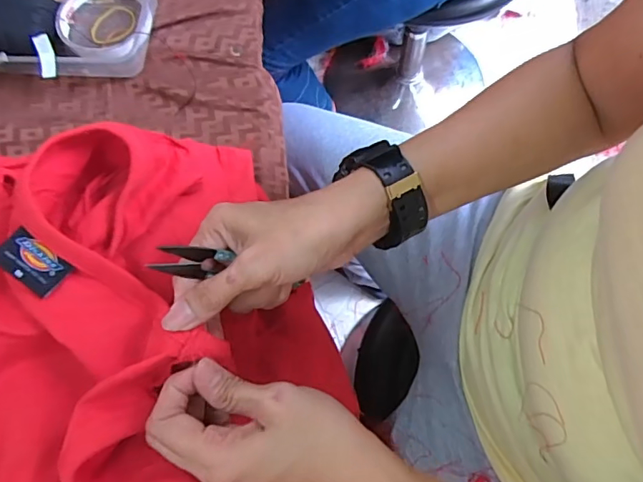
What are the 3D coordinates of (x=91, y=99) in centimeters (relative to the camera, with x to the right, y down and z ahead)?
(-21.3, -13.1, 46.6)

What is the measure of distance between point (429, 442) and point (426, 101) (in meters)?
0.84

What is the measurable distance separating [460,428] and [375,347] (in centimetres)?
15.3

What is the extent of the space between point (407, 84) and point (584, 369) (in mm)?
899

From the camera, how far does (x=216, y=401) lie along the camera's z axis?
0.951 ft

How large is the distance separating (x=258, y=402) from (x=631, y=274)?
8.36 inches

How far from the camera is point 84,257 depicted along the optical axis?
1.056 feet

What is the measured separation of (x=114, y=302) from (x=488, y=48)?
1.15 meters

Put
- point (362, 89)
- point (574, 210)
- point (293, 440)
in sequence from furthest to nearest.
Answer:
point (362, 89) → point (574, 210) → point (293, 440)

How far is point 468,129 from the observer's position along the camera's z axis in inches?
12.76

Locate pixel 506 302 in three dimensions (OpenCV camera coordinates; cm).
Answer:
(15.1, 5.0, 39.5)

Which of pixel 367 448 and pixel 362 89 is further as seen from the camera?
pixel 362 89

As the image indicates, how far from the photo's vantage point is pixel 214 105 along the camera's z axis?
17.91 inches

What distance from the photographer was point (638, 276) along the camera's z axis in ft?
0.81

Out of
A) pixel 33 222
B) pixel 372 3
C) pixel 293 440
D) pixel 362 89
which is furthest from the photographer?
pixel 362 89

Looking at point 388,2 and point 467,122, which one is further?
point 388,2

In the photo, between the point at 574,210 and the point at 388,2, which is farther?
the point at 388,2

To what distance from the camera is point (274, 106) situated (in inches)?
18.28

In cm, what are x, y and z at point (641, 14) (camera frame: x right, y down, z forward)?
(17.8, -12.6, 26.7)

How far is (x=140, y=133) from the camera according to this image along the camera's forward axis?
0.35 metres

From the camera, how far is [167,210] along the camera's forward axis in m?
0.37

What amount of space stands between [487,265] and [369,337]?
191 mm

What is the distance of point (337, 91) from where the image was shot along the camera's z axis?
1.16 metres
